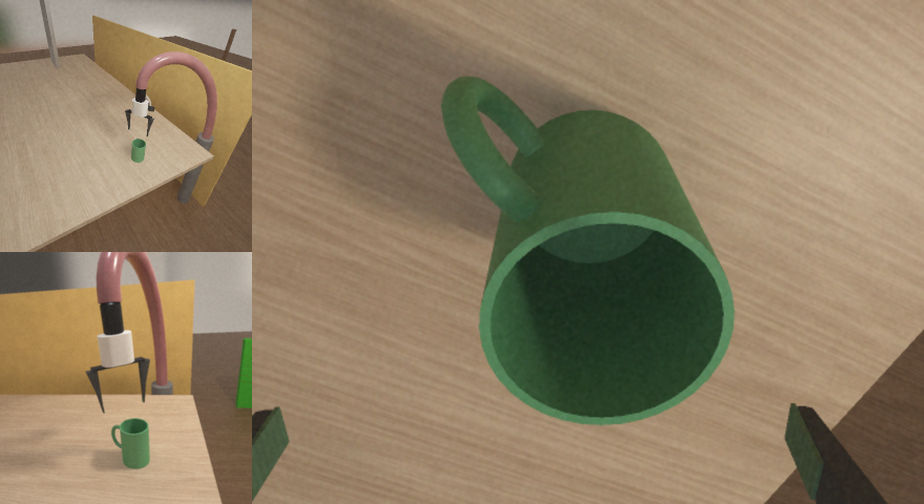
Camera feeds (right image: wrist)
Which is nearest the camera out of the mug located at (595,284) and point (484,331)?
point (484,331)

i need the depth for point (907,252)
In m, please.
0.270

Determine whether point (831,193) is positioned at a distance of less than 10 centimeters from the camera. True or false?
false

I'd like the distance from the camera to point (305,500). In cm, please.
32.6

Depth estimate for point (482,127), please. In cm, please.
15.7

